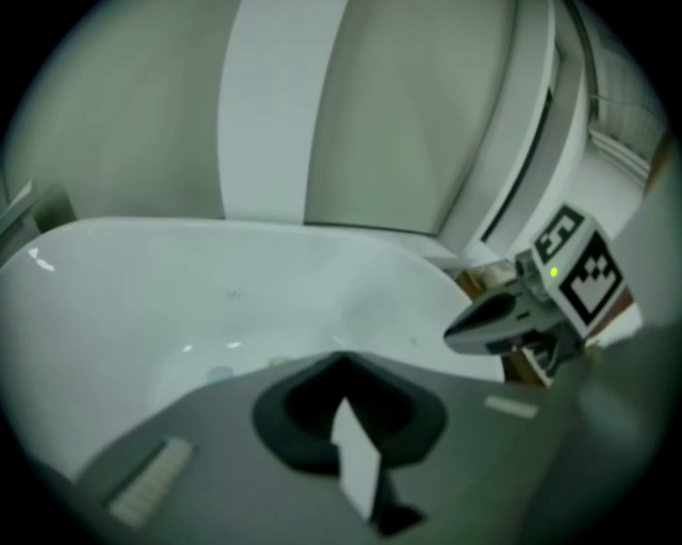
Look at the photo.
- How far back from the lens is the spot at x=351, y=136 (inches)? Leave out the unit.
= 16.7
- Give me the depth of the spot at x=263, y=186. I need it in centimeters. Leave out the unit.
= 32.8
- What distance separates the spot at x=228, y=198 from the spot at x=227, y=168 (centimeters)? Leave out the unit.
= 7.0
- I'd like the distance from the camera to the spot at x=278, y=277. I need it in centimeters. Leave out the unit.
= 42.4
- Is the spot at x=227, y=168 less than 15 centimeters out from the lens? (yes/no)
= No.
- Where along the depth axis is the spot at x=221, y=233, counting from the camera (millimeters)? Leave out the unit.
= 311
